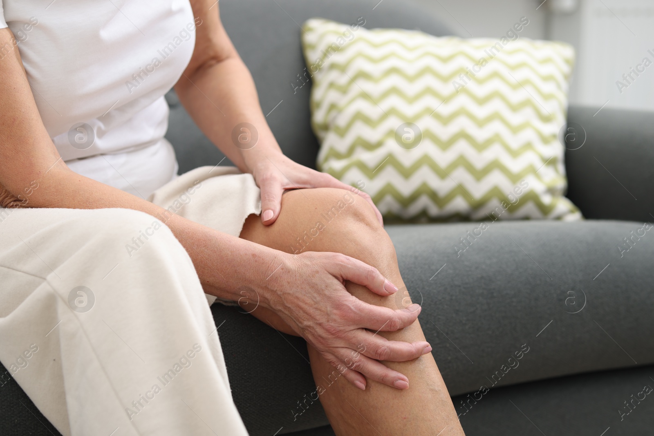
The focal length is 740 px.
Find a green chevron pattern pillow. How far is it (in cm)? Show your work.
Location: (443, 120)
Edges: (297, 85), (562, 155)
Size in pixels = sqrt((562 - 297)^2 + (155 - 85)^2) = 274 px
Actual size: about 43.0 cm
Depth = focal length * actual size / size in pixels = 740 * 43.0 / 274 = 116.1 cm
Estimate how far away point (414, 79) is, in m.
1.17
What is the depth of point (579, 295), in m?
0.91
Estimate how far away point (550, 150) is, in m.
1.16
